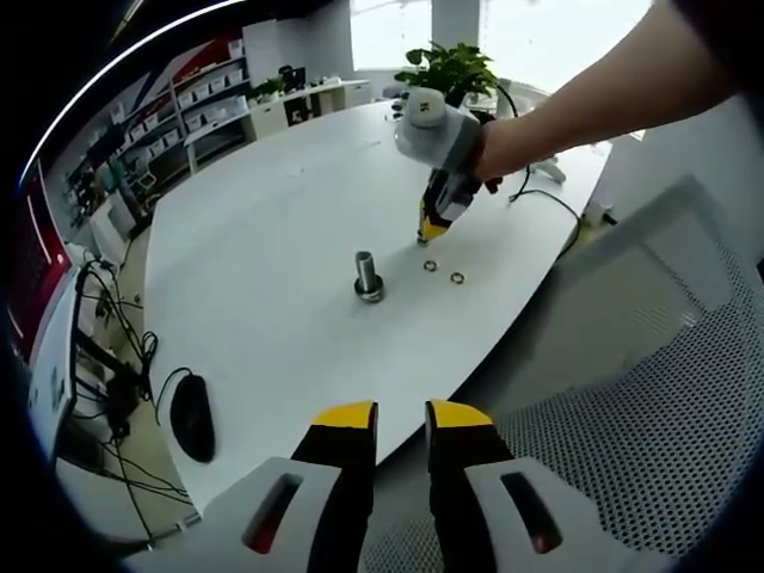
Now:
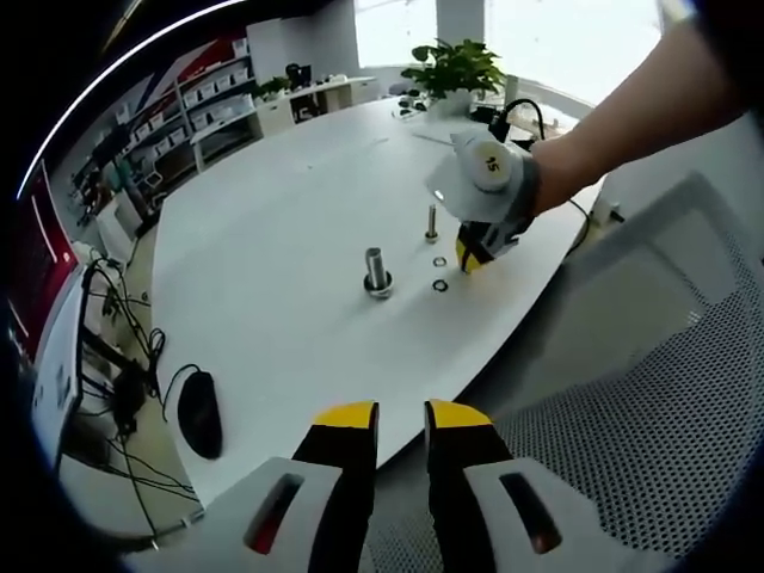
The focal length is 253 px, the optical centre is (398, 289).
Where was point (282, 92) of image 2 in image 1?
[276, 94]
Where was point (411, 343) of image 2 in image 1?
[402, 345]
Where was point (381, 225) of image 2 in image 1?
[372, 228]
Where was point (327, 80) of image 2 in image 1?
[321, 83]
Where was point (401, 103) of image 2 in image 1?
[394, 106]
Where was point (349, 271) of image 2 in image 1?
[340, 273]
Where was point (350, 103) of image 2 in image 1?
[343, 106]
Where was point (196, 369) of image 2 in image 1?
[188, 372]
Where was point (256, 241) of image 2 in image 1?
[248, 244]
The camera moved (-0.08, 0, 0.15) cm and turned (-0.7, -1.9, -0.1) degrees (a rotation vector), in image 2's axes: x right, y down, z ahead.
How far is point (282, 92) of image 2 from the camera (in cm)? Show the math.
In image 1: (276, 94)
Lens distortion: too large to triangulate
Depth: about 229.4 cm
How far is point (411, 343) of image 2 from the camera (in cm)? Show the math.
In image 1: (402, 345)
Lens distortion: small
With the camera's turn undone = (402, 345) rotated by (0.7, 1.9, 0.1) degrees = (410, 342)
Shift in x = 410 - 411 = -1 px, too small to triangulate
Depth: about 27.6 cm
